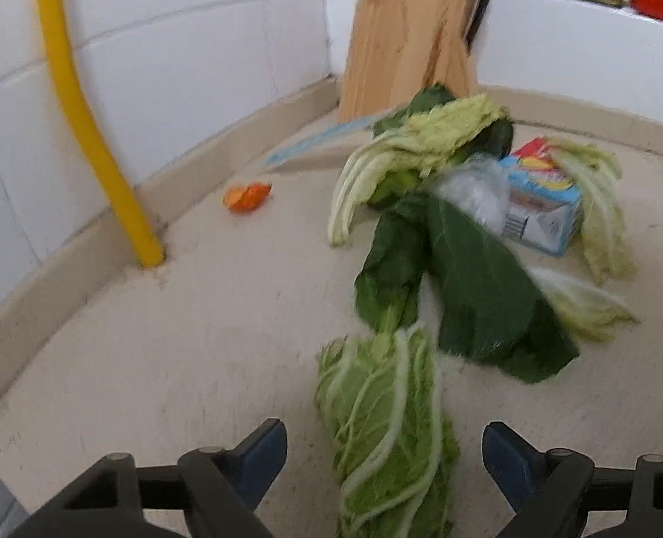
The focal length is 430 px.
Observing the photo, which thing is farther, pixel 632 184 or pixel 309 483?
pixel 632 184

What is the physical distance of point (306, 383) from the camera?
193 mm

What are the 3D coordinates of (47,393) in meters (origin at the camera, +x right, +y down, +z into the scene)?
(-0.171, 0.066, 0.205)

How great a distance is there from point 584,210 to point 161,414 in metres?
0.266

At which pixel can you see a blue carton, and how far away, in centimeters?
[544, 212], 23.8 centimeters

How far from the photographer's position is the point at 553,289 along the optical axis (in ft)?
0.652

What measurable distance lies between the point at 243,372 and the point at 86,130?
19.2 cm

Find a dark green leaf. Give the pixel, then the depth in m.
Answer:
(489, 287), 0.191 m

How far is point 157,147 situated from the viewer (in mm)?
326

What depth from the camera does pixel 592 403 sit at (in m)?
0.160

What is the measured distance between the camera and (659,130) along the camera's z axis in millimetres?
372

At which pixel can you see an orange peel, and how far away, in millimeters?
[247,197], 325 millimeters

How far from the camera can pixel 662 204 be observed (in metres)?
0.296

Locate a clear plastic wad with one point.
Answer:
(477, 189)

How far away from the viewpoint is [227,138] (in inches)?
15.17

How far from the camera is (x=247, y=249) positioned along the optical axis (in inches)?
11.42

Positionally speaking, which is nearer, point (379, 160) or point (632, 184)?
point (379, 160)

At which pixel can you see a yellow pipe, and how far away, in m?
(87, 121), 0.238 m

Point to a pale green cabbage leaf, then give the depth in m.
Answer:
(385, 419), 0.155 m

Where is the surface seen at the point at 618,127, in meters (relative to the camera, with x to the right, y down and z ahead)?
(0.325, -0.180, 0.399)

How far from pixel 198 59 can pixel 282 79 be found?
0.447 ft

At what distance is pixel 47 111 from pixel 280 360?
22.8 centimetres

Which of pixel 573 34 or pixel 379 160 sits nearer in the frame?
pixel 379 160
